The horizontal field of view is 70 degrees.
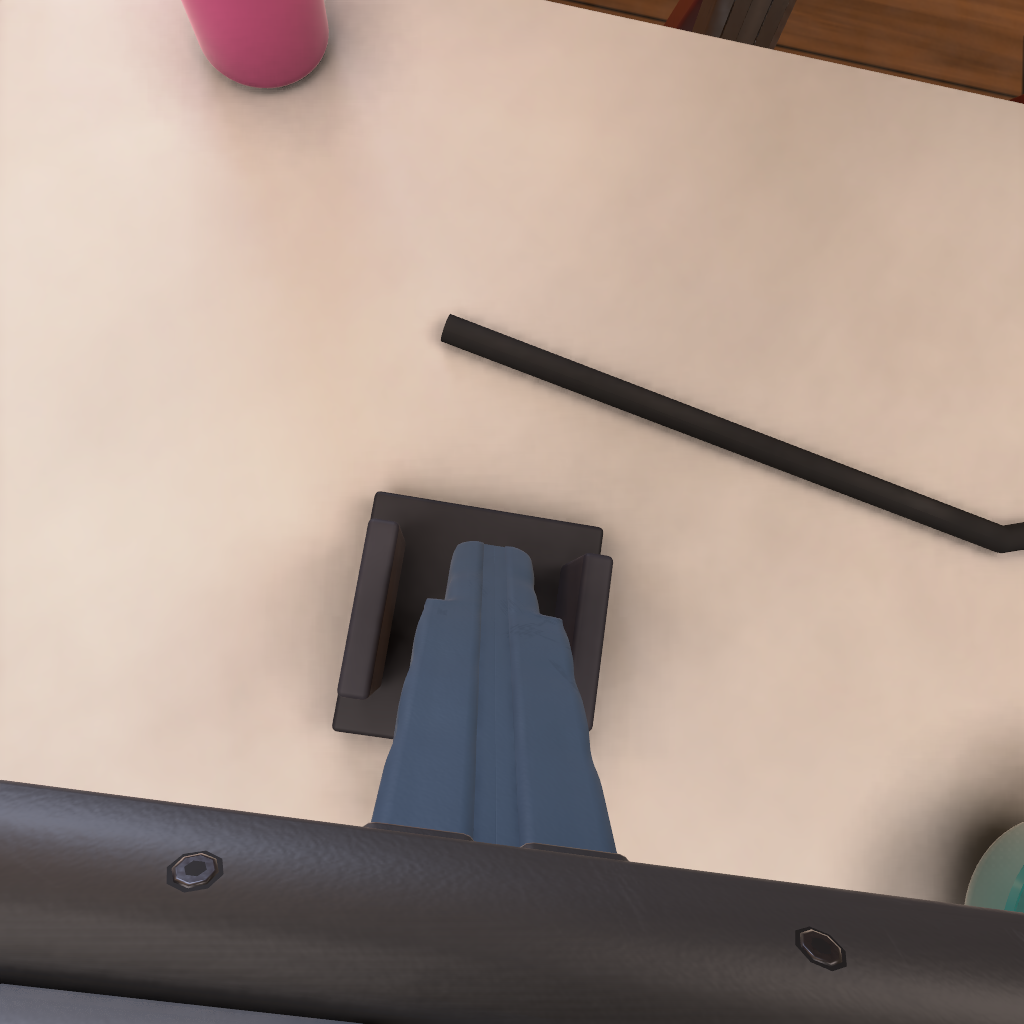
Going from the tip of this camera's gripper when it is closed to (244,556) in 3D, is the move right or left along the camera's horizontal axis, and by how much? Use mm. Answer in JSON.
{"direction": "left", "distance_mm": 98}

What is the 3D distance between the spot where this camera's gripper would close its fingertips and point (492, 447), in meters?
0.105

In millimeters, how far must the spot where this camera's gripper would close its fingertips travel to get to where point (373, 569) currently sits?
41

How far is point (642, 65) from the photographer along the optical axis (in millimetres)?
337

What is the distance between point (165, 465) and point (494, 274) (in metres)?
0.156

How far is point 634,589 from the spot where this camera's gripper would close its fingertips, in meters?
0.107

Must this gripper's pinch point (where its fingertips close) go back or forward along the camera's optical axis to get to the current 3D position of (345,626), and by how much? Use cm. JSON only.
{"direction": "forward", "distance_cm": 7.6}

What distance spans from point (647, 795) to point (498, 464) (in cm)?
14.4

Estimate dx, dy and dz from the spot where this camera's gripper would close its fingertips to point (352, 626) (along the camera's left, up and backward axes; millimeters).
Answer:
(42, -15, -16)

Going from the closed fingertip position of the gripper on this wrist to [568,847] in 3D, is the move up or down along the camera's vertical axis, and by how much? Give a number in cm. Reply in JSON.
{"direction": "down", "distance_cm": 2.1}

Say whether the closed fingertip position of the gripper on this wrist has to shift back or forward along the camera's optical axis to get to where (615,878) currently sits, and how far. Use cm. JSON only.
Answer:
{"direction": "back", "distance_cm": 13.4}

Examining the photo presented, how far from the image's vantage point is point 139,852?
0.216 ft

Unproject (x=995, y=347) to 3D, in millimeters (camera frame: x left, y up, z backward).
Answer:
(-221, 75, -331)

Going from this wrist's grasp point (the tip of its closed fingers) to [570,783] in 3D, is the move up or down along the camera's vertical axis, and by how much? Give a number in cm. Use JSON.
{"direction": "down", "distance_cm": 1.8}

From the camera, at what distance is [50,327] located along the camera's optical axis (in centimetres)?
29.1

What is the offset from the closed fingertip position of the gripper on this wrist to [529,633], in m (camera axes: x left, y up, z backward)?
(-0.011, -0.005, 0.058)

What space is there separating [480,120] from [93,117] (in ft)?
0.538

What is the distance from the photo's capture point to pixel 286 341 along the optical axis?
29.9cm

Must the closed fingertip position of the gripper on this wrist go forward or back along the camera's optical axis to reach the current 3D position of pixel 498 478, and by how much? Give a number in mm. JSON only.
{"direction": "forward", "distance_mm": 92}

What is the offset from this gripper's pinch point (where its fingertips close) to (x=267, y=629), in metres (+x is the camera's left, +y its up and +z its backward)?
(0.087, -0.025, -0.073)
